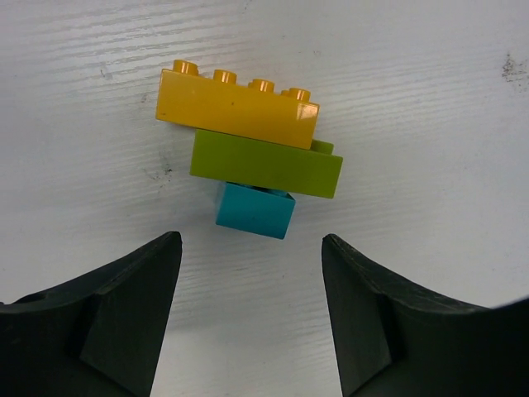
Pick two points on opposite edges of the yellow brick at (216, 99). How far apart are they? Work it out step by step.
Actual span ≈ 6.4 cm
Edge pixels: (160, 87), (315, 121)
Apparent span = √((315 - 160)² + (121 - 87)²) = 159 px
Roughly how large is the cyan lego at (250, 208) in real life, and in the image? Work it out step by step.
Actual span ≈ 3.2 cm
Edge pixels: (219, 201), (290, 217)
Apparent span = √((290 - 219)² + (217 - 201)²) = 73 px
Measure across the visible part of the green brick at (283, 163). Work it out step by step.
Actual span ≈ 6.4 cm
Edge pixels: (194, 149), (339, 172)
Apparent span = √((339 - 194)² + (172 - 149)²) = 147 px
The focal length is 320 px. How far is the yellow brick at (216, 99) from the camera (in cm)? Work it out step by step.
Distance from the camera = focal length × actual span / apparent span = 320 × 6.4 / 159 = 12.9 cm
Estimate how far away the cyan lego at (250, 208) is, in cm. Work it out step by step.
Distance from the camera = focal length × actual span / apparent span = 320 × 3.2 / 73 = 14.0 cm
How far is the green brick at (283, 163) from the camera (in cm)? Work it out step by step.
Distance from the camera = focal length × actual span / apparent span = 320 × 6.4 / 147 = 13.9 cm
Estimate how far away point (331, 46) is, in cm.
15.7
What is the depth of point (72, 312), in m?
0.067
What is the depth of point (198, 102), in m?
0.125
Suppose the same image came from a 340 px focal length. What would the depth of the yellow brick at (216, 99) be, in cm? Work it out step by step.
Distance from the camera = focal length × actual span / apparent span = 340 × 6.4 / 159 = 13.7 cm
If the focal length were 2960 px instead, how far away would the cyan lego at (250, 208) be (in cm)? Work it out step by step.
Distance from the camera = focal length × actual span / apparent span = 2960 × 3.2 / 73 = 129.8 cm
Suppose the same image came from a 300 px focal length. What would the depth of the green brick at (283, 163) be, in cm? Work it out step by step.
Distance from the camera = focal length × actual span / apparent span = 300 × 6.4 / 147 = 13.1 cm
